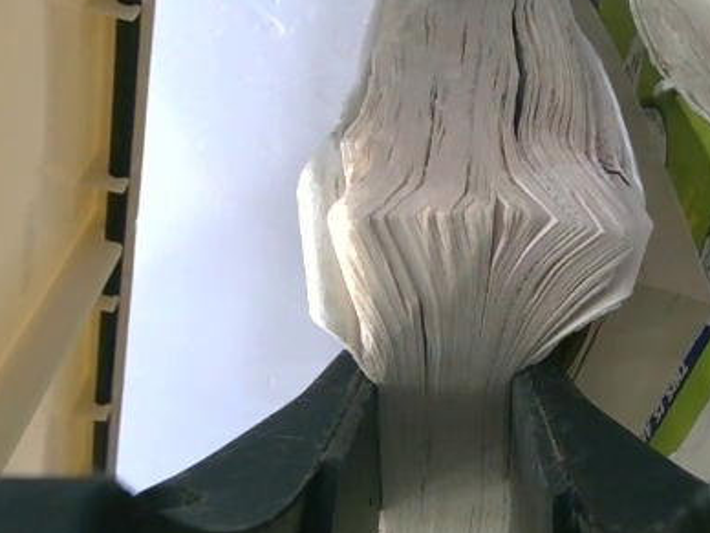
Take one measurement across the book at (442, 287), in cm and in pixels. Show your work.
Actual size ~ 4.6 cm
Edges: (304, 253), (587, 324)
Apparent size = sqrt((587 - 304)**2 + (324 - 253)**2) = 292 px
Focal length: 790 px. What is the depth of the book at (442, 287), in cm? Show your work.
Distance = focal length * actual size / apparent size = 790 * 4.6 / 292 = 12.4 cm
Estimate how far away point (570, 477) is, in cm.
8.1
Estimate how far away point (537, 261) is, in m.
0.12
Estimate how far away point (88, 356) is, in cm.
39.5
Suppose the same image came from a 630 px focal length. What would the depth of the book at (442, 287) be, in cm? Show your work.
Distance = focal length * actual size / apparent size = 630 * 4.6 / 292 = 9.9 cm
